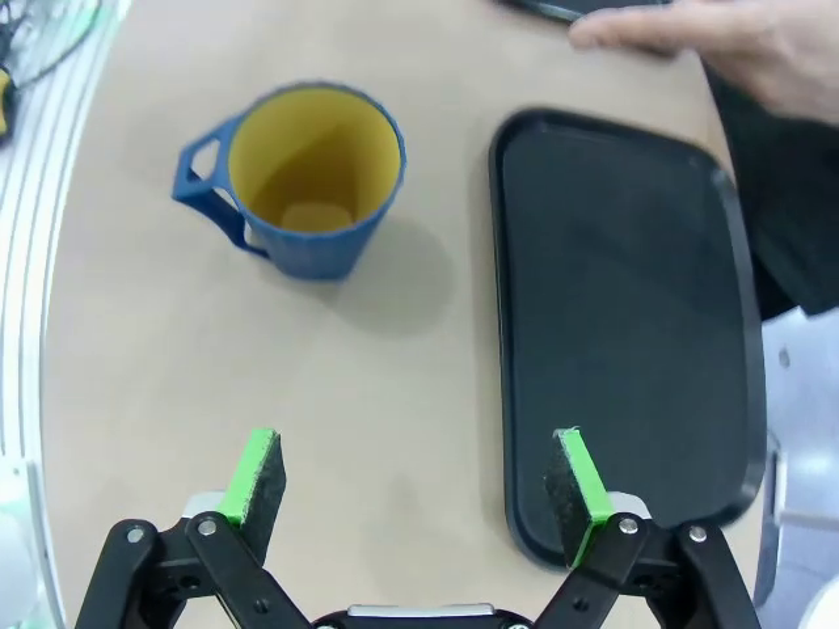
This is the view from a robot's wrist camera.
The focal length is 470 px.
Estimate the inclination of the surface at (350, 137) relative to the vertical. About 2 degrees.
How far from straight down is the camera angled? About 15 degrees.
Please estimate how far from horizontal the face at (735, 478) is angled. About 3 degrees.
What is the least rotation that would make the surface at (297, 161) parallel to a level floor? About 86 degrees.
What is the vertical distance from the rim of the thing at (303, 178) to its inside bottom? About 12 cm.
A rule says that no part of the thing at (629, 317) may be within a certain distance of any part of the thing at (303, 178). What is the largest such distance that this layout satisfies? About 9 cm.
